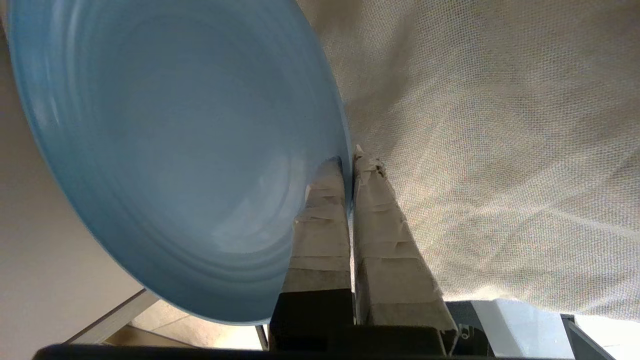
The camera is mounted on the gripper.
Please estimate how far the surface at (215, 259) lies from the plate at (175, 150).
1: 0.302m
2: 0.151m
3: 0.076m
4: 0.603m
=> 3
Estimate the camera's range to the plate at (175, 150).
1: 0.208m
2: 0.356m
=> 1
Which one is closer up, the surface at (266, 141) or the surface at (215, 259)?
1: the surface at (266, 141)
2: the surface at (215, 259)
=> 1
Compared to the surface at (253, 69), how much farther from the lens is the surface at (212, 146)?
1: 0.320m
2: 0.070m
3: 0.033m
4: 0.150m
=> 3
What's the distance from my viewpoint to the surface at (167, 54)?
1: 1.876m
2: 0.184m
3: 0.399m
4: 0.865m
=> 2
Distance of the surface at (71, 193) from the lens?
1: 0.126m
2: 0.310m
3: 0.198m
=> 3
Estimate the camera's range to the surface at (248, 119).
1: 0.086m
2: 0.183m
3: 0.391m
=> 2
